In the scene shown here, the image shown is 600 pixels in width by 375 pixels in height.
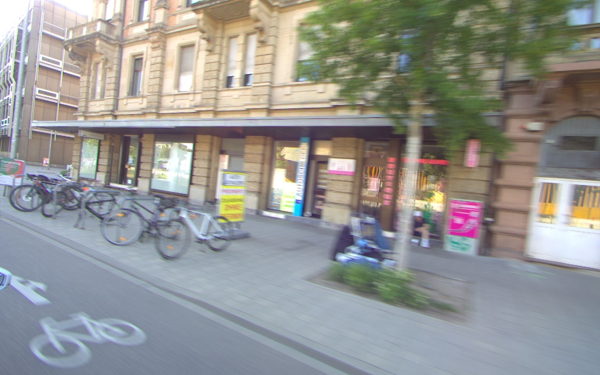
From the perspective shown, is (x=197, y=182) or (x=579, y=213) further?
(x=197, y=182)

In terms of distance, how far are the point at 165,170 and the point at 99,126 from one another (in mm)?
3795

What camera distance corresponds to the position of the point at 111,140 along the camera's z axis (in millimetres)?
18108

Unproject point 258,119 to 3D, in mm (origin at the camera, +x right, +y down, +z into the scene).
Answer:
(-1447, -2488, 10405)

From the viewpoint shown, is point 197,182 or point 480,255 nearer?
point 480,255

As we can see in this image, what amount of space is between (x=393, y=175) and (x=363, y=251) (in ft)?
16.1

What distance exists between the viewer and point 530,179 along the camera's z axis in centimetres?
806

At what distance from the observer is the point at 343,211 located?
10.6 m

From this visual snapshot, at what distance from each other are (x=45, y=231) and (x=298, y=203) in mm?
7442

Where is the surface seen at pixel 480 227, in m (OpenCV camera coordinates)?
(4.95, 0.85, 8.51)

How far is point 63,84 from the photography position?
41.8 metres

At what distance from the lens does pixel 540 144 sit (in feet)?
26.4

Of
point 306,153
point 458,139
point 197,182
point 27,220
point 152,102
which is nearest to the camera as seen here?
point 458,139

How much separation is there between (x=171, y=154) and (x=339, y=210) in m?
9.26

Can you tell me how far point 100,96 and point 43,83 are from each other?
102 ft

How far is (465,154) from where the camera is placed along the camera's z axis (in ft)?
28.9

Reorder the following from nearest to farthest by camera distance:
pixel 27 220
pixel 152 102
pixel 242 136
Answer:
pixel 27 220, pixel 242 136, pixel 152 102

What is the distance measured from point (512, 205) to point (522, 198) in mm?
309

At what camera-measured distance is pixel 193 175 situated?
14369mm

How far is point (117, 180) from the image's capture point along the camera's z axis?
1853 centimetres

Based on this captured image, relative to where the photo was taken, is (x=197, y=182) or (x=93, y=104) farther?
(x=93, y=104)

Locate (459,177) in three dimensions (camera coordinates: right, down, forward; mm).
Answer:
(4571, -508, 8887)

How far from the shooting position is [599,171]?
7559 millimetres
